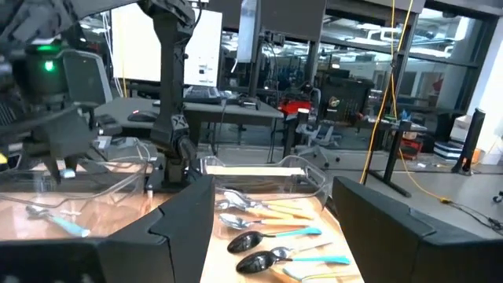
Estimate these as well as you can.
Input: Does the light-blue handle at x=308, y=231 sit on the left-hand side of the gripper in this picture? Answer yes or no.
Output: no
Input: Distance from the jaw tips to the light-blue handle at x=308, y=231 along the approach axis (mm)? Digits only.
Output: 314
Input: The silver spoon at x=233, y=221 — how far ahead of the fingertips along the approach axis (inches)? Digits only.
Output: 12.2
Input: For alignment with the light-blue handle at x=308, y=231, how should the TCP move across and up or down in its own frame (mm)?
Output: right 92 / down 291
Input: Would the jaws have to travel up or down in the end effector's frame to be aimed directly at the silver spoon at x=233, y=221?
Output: down
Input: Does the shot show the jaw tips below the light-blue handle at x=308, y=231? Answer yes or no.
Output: no
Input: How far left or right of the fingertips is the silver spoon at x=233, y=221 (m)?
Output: left 0.056
